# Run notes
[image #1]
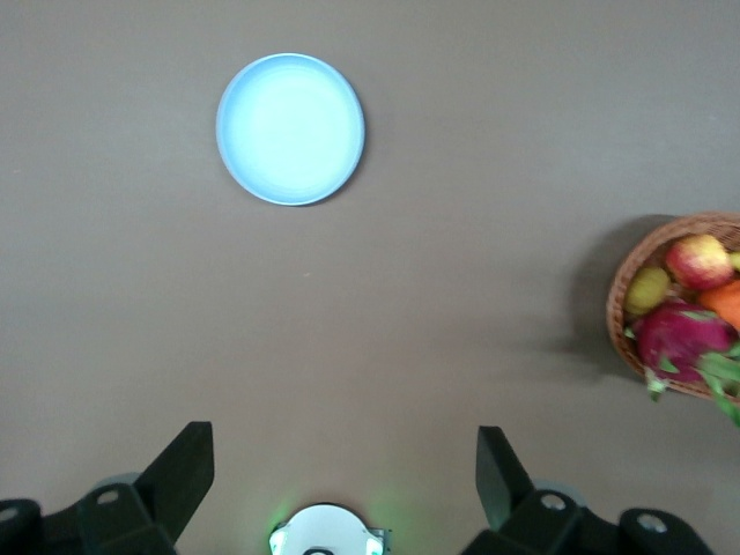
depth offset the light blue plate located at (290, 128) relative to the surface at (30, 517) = 529 millimeters
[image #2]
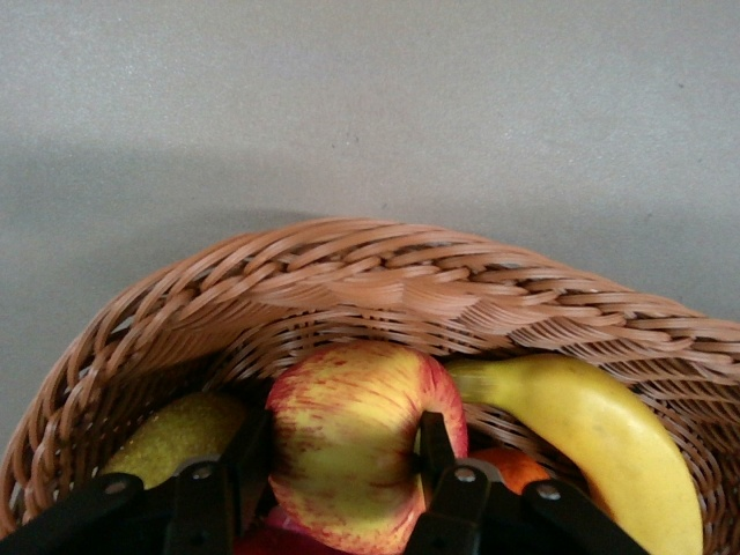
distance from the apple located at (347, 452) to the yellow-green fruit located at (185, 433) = 63 millimeters
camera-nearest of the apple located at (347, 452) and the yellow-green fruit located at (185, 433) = the apple
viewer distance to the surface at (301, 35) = 170 millimeters
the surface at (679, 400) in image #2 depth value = 196 millimeters
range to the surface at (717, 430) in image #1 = 692 millimeters
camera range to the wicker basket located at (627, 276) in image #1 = 588 millimeters
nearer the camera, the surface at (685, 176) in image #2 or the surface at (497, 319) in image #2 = the surface at (497, 319) in image #2
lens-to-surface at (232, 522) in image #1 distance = 761 millimeters
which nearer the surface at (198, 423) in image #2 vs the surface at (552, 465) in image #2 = the surface at (198, 423) in image #2
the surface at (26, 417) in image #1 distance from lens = 737 millimeters
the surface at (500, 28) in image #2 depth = 171 millimeters
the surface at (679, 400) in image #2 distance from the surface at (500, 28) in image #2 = 175 millimeters
